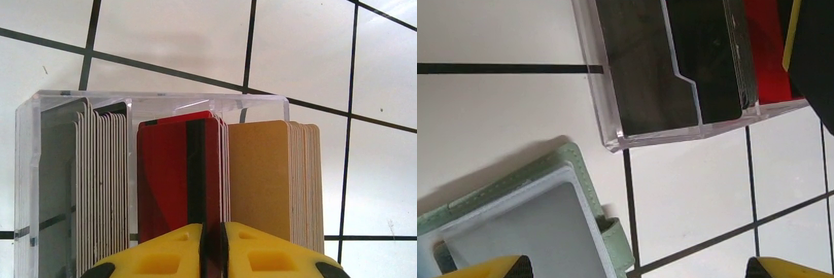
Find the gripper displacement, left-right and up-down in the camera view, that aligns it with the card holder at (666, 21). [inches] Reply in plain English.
0.5 inches right and 1.4 inches up should do it.
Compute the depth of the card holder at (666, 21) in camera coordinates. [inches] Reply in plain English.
Maybe 6.6 inches.
